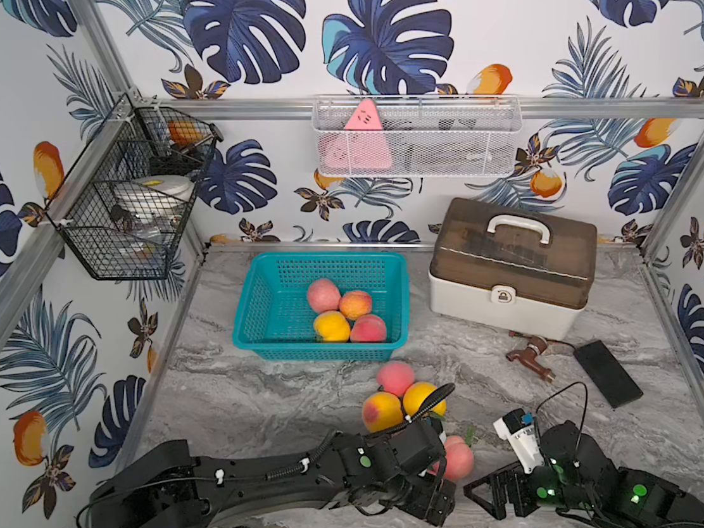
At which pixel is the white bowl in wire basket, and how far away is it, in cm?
(150, 197), 81.1 cm
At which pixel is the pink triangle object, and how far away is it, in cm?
(363, 144), 90.9 cm
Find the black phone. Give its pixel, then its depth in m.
(615, 382), 0.982 m
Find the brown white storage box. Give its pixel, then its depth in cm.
(526, 269), 91.5 cm
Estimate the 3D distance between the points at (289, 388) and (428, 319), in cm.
34.6
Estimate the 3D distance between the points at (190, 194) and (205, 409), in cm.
42.6
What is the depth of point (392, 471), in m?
0.62
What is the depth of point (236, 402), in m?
0.96
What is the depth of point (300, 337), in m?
1.06
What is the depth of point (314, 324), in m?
1.01
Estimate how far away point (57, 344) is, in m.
0.76
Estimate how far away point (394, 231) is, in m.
1.25
